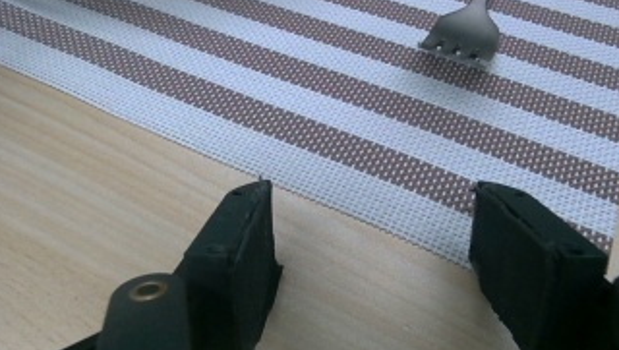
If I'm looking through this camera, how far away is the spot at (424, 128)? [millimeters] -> 131 mm
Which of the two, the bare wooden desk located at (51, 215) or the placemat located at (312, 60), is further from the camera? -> the placemat
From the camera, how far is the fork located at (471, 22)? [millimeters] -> 150 mm
